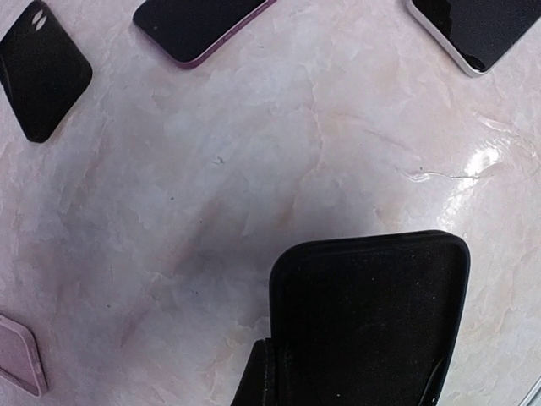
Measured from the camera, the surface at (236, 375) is 16.6 centimeters away.
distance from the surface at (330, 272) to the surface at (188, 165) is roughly 11.1 centimeters
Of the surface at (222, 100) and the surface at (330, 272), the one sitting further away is the surface at (222, 100).
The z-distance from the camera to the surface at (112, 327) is 17.5 centimeters.
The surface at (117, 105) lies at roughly 17.4 centimeters from the camera.
